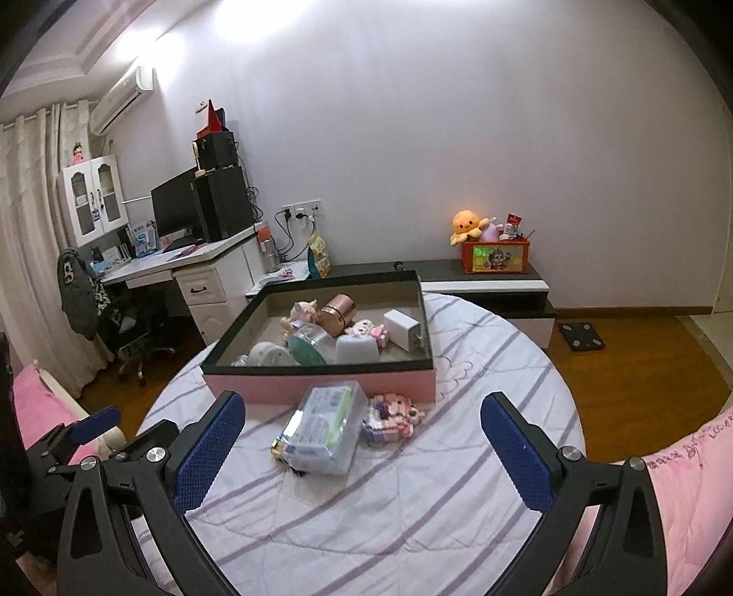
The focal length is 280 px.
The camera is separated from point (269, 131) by 1.29 m.
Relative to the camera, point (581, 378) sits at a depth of 1.06 m.
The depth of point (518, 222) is 1.25 m.
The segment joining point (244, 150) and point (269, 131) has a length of 0.20 m.
